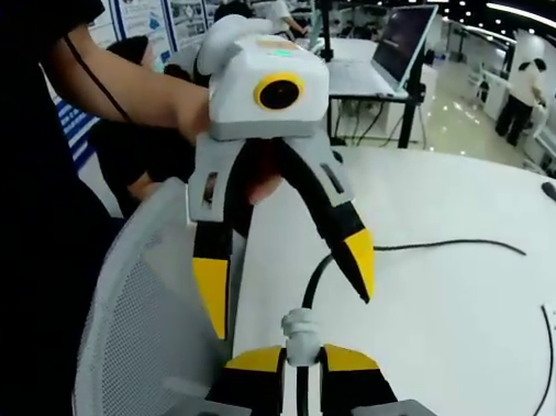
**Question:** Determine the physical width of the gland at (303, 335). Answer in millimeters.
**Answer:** around 17mm

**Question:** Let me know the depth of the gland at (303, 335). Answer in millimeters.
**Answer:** around 113mm

